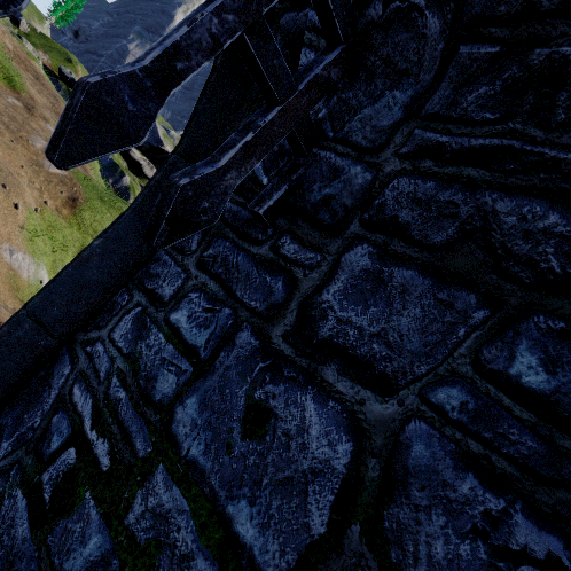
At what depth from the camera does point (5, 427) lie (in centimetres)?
231

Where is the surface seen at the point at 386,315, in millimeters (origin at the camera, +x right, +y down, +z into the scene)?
(413, 118, 1464)

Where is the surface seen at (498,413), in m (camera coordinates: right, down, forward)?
(0.66, 0.39, 1.13)

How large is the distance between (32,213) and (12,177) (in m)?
1.68

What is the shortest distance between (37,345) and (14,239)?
1533 centimetres

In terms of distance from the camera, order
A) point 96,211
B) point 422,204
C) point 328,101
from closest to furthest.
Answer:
1. point 422,204
2. point 328,101
3. point 96,211

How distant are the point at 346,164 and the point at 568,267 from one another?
1079 mm

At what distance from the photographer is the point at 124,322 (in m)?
2.34

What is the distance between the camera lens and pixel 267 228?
82.3 inches

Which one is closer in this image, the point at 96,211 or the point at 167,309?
the point at 167,309

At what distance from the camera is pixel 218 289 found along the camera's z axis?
2097 millimetres

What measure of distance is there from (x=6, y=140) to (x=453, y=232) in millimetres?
24821

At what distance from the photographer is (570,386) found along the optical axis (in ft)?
3.45

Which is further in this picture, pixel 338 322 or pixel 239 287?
pixel 239 287

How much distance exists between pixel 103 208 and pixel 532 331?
26.9 meters

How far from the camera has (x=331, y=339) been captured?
1558 mm

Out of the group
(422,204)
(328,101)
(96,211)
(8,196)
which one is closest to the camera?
(422,204)

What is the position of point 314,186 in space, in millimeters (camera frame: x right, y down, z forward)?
(164, -542, 1953)

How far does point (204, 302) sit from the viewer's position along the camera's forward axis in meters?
2.10

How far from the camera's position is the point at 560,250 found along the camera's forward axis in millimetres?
1146

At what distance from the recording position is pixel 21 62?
34481 mm

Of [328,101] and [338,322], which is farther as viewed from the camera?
[328,101]

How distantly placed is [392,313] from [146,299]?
1.59 metres
